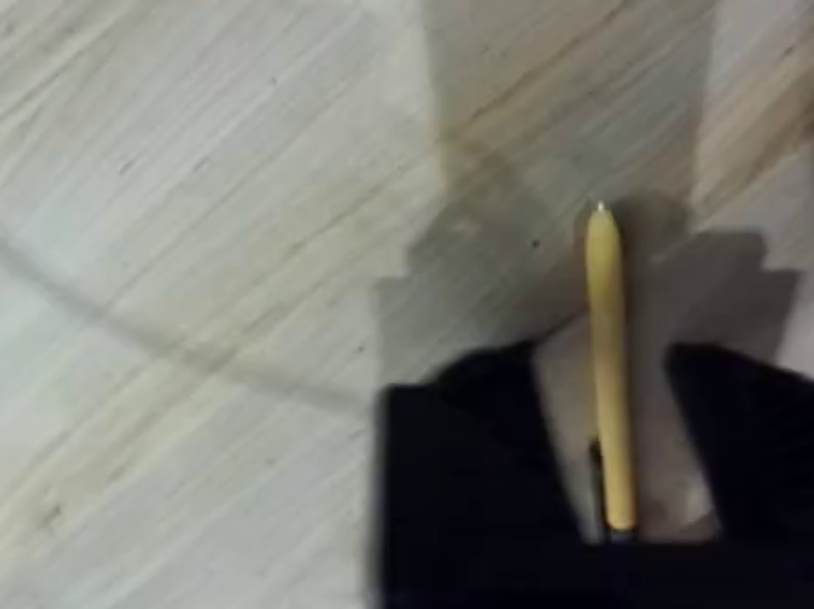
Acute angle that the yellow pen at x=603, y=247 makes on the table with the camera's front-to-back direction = 9°
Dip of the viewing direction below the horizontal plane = 65°
